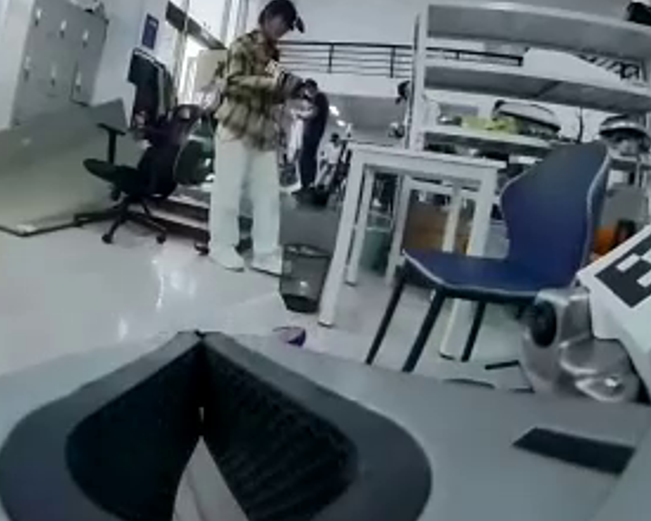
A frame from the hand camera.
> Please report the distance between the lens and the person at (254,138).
approx. 1.88 m
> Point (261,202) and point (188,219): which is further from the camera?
point (188,219)
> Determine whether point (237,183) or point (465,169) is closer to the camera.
point (465,169)
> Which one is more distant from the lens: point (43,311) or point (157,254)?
point (157,254)
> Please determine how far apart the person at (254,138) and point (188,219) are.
approx. 1.05 m
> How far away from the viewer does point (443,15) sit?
approx. 2.19 m
